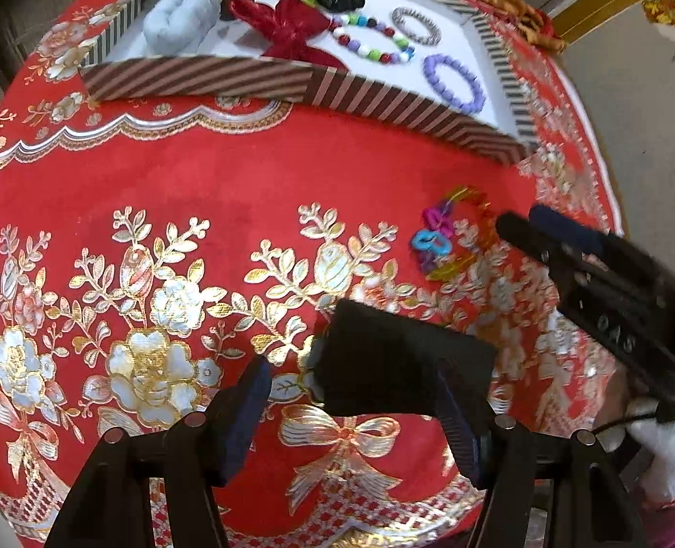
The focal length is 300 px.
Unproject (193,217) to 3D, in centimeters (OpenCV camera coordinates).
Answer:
(-7.4, -3.0, 13.8)

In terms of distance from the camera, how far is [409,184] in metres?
0.181

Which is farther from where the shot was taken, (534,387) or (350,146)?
(534,387)

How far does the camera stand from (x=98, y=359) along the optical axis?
11.2cm

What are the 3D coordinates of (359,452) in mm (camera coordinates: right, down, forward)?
(12, 100, 145)

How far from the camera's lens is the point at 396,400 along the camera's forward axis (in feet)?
0.442

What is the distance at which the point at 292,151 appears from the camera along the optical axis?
160 mm

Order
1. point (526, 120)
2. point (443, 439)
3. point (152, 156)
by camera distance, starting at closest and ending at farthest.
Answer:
point (152, 156)
point (443, 439)
point (526, 120)

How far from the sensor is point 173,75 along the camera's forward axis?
4.77 inches

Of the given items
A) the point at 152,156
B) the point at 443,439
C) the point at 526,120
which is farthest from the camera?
the point at 526,120

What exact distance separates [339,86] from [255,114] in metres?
0.052

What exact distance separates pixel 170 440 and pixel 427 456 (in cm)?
15.7

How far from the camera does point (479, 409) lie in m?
0.076

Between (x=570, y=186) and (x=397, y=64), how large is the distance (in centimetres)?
24.1

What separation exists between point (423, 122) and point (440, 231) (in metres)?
0.076

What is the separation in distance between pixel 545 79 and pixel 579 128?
9.4 centimetres

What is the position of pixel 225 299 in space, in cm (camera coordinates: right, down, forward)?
(-5.5, 1.2, 13.8)

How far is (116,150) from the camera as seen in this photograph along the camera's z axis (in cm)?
12.8

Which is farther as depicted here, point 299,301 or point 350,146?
point 350,146

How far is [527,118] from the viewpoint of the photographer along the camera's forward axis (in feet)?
0.631

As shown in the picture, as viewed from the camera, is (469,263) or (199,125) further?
(469,263)

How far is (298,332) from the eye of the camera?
0.481 ft

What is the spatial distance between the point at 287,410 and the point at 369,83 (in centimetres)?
18.2
